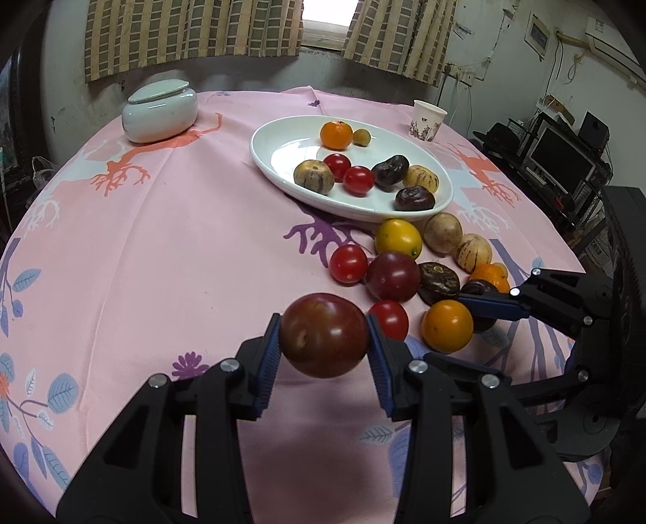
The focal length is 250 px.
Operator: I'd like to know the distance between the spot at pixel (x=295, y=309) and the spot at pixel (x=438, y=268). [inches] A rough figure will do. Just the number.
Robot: 5
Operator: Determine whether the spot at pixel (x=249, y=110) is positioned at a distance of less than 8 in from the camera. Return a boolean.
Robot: False
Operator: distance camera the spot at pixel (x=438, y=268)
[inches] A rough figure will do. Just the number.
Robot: 7
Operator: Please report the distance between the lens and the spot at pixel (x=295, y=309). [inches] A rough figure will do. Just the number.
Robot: 4
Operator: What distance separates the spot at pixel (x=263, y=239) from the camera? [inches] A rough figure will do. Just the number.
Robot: 8
